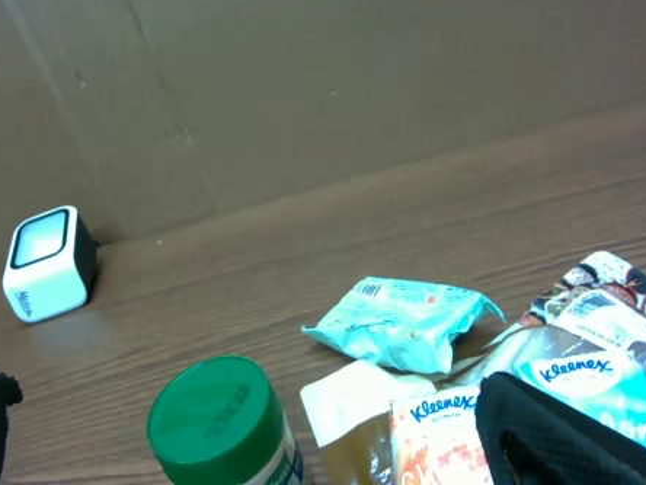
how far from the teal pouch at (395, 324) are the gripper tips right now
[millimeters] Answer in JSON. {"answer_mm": 242}
